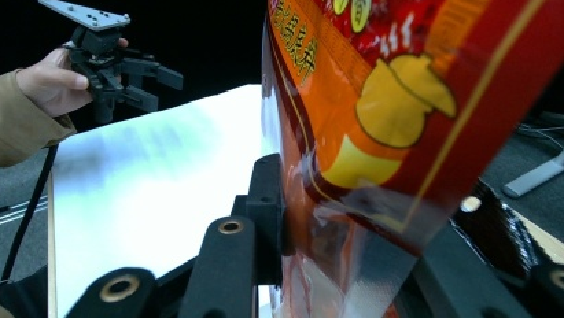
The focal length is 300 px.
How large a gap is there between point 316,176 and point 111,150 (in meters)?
0.541

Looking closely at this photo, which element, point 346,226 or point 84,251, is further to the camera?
point 84,251

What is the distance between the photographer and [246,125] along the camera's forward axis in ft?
1.864

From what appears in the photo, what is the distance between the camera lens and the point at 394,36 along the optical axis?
4.5 centimetres

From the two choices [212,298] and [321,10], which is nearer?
[212,298]

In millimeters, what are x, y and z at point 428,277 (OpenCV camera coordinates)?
(30, 24, 60)

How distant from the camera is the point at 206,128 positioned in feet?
1.839

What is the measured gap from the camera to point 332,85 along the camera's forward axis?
65 millimetres

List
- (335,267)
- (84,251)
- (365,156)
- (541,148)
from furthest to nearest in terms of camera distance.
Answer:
(541,148) > (84,251) > (335,267) > (365,156)

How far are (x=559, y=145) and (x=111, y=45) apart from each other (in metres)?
2.029

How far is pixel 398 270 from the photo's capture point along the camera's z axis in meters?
0.061

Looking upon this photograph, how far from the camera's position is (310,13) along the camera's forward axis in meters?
0.081

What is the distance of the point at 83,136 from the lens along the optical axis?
1.769ft

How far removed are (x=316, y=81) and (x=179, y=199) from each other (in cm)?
40.4

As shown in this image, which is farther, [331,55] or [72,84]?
[72,84]

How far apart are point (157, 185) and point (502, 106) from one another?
0.476m

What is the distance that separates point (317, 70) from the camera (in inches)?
2.91

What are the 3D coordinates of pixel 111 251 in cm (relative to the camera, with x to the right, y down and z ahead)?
(-21.3, 11.6, 37.5)

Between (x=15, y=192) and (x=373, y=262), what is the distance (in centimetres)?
185.4

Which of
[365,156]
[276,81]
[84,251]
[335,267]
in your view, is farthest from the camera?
[84,251]

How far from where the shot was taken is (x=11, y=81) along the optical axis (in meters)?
0.390

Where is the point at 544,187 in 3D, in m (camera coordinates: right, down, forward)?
(1.191, 0.128, 1.333)
